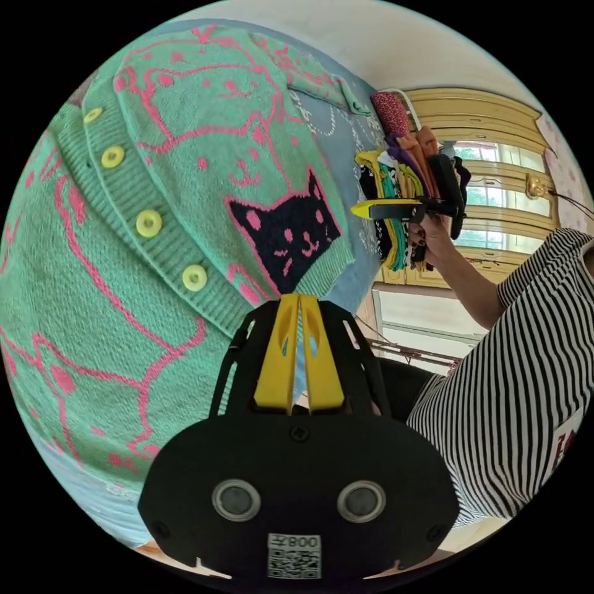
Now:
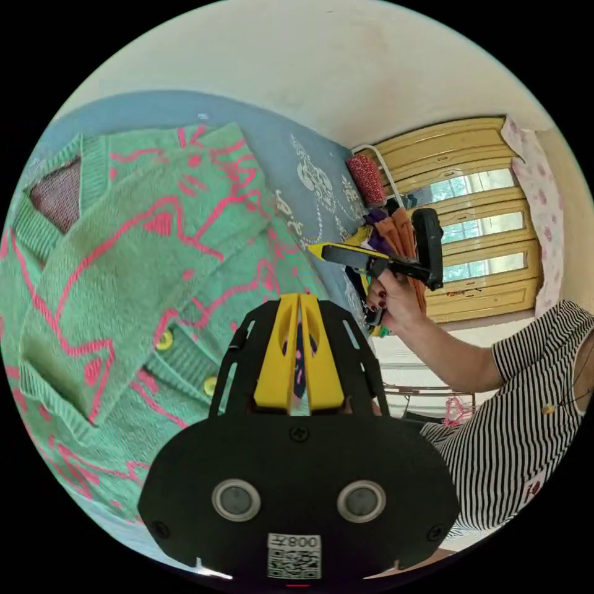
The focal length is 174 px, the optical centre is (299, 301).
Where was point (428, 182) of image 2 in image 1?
[458, 137]
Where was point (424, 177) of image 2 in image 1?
[455, 132]
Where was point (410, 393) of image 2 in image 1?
[411, 355]
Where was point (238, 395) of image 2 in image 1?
on the gripper
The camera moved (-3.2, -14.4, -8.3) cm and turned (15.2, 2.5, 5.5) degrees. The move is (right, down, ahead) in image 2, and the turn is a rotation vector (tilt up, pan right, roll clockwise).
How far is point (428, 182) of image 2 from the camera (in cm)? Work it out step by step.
Same point in image 1: (458, 137)
Lens distortion: too large to triangulate
Depth: about 100.6 cm
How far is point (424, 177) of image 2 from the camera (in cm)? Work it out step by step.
Same point in image 1: (455, 132)
Lens distortion: too large to triangulate
Depth: about 100.1 cm
